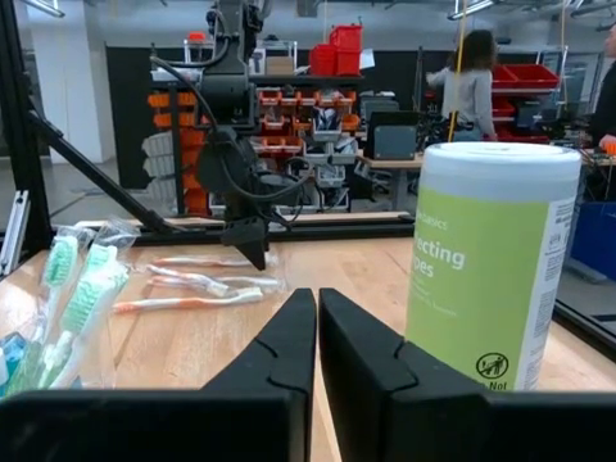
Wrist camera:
depth reading for the point at (x=442, y=356)	340mm
nearer item, the point at (x=55, y=280) vs the point at (x=579, y=69)	the point at (x=55, y=280)
closer to viewer the point at (x=204, y=262) vs the point at (x=225, y=181)	the point at (x=225, y=181)
distance from camera to the point at (x=410, y=225)	811mm
depth to the point at (x=513, y=342)	317mm
Euclidean distance the point at (x=410, y=225) to the point at (x=513, y=342)	504mm
